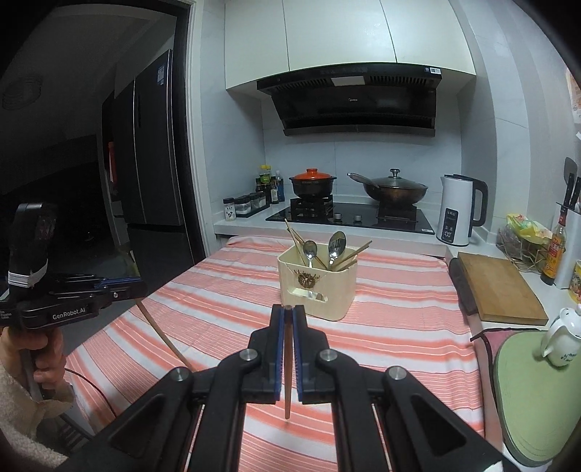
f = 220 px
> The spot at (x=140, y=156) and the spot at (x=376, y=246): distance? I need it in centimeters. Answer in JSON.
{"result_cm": 139.3}
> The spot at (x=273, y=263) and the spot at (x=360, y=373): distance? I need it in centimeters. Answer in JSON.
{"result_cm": 68.1}
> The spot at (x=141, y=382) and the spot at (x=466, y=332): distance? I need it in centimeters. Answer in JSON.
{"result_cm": 67.1}
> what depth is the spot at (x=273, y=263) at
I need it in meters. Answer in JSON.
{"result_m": 0.740}
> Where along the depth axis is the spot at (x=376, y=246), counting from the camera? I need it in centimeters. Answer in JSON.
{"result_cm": 75.6}
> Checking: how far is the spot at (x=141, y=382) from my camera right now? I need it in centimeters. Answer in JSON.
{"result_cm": 30.6}
